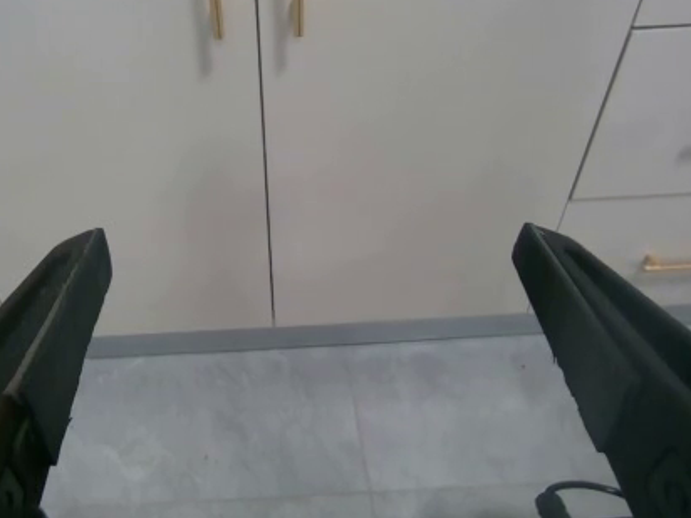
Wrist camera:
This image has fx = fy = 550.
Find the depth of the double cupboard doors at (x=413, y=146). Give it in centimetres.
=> about 70.1 cm
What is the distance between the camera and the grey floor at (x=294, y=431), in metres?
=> about 0.867 m
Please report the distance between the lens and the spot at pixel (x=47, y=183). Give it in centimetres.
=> about 64.0 cm
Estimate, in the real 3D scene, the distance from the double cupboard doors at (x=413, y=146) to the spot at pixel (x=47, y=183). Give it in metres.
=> about 0.461 m
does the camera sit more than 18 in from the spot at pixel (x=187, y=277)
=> yes
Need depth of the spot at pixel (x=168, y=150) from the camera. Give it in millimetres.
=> about 644 mm
